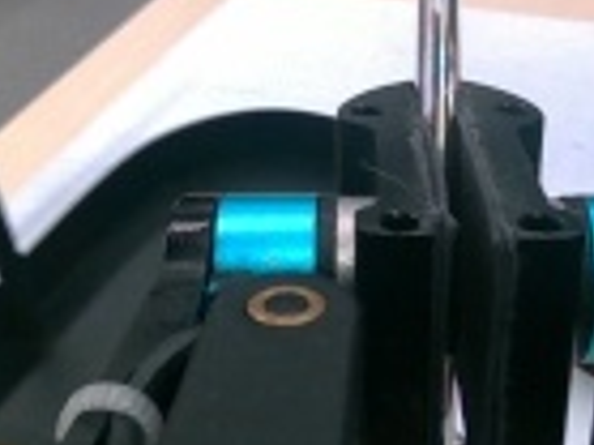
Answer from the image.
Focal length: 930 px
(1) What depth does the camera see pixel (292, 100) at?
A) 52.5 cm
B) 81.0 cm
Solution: A
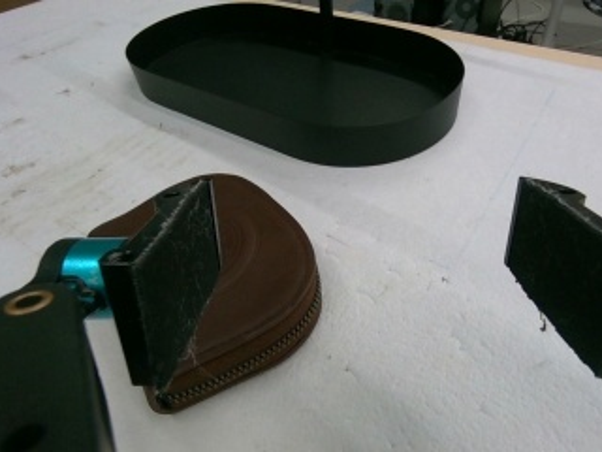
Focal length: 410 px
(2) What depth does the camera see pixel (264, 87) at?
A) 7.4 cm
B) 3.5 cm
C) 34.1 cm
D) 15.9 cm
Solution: C
